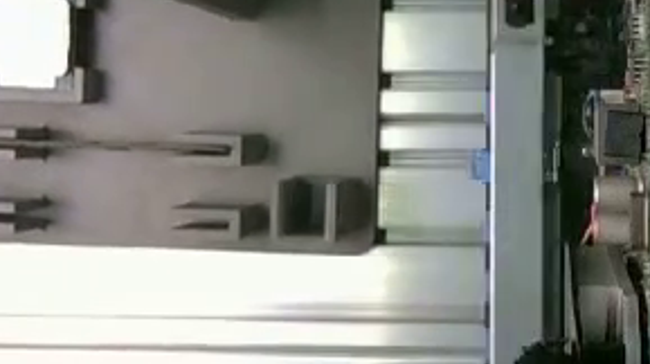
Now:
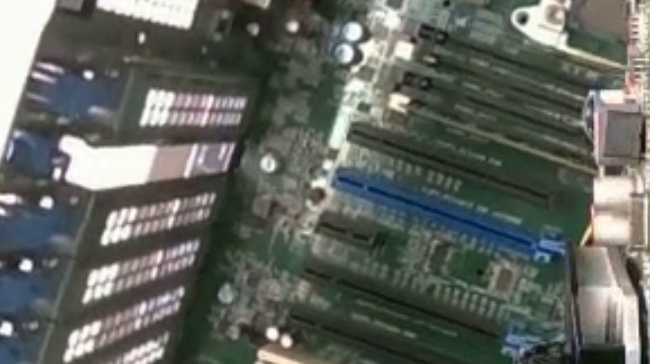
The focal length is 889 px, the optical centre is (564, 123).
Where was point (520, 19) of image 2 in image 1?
out of view
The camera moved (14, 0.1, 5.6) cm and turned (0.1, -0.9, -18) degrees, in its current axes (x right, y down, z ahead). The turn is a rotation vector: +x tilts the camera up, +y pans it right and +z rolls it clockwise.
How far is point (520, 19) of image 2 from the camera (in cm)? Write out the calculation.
Same point in image 1: out of view, so can't triangulate
Estimated depth ~ 37.1 cm
